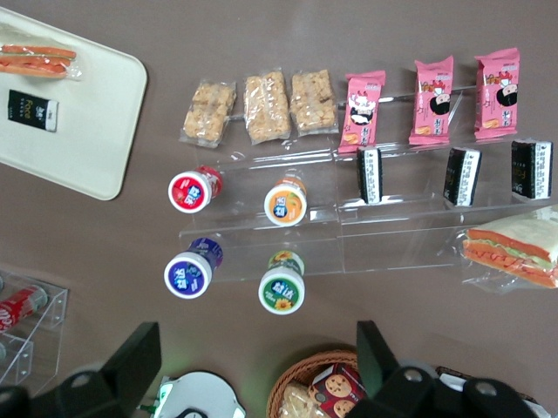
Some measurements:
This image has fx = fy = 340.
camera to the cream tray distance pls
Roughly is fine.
It's 613 millimetres away.
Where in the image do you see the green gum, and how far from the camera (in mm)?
column 282, row 291, 397 millimetres
